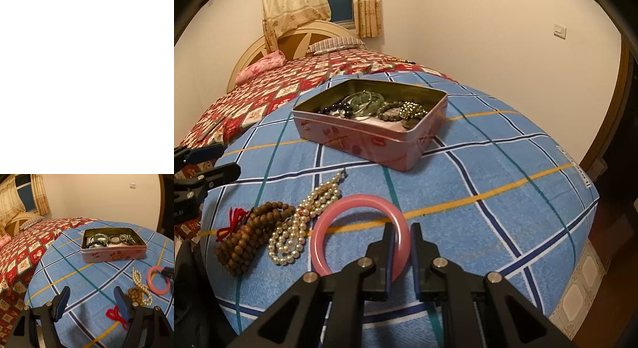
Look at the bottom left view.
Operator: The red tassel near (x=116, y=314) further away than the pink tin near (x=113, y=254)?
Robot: No
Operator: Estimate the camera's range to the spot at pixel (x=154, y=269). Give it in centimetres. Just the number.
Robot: 16.5
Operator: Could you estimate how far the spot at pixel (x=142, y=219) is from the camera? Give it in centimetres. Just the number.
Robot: 95.0
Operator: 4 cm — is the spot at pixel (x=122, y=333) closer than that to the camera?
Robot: No
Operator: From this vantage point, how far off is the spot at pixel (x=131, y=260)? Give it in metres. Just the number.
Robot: 0.223
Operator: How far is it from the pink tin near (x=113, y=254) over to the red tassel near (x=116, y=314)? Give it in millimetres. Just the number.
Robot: 155
